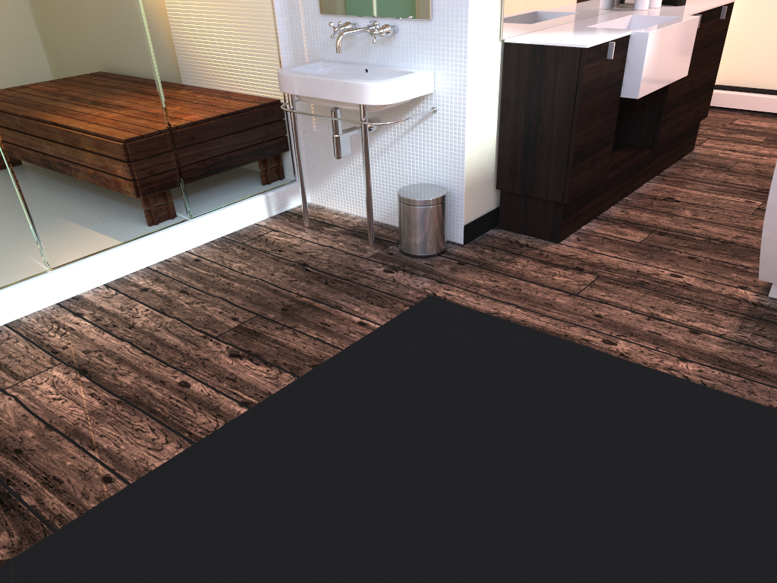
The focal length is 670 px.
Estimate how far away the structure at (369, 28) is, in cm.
275.6
